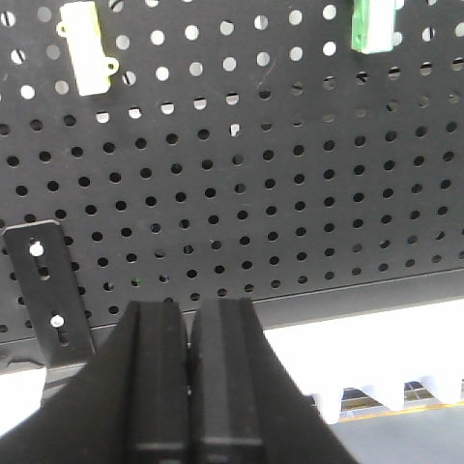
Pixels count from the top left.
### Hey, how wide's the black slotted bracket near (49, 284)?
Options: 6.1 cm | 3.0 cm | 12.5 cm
3.0 cm

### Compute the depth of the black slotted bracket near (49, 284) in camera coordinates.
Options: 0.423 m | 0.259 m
0.259 m

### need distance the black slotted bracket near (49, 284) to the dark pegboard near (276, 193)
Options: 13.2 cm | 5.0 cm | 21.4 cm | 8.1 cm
13.2 cm

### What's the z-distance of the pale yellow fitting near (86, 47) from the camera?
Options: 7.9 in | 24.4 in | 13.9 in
7.9 in

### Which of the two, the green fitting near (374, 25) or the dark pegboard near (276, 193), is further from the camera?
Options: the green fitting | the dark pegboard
the dark pegboard

